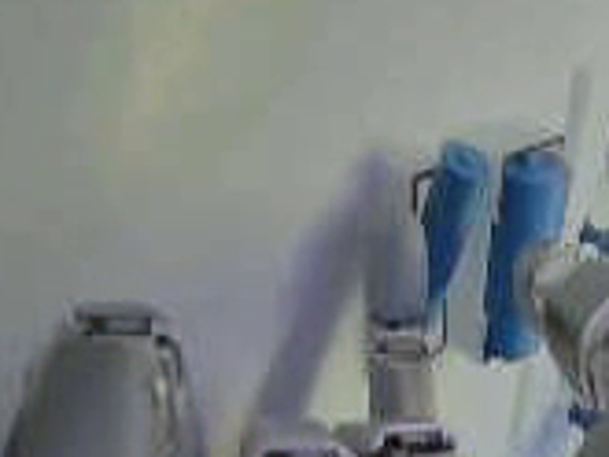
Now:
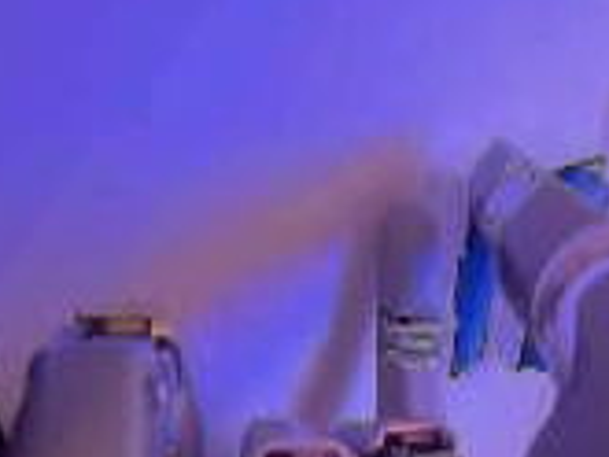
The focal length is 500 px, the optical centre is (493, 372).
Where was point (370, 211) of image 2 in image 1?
[341, 214]
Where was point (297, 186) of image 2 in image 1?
[264, 196]
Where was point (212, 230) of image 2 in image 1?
[183, 246]
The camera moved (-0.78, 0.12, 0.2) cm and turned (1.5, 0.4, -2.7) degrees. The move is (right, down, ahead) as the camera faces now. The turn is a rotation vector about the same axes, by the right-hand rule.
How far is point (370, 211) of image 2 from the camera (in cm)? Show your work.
Match in image 1: (341, 214)
Lens distortion: too large to triangulate
Depth by eye ≈ 12.3 cm
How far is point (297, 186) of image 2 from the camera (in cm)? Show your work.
Match in image 1: (264, 196)
Lens distortion: too large to triangulate
Depth by eye ≈ 10.1 cm
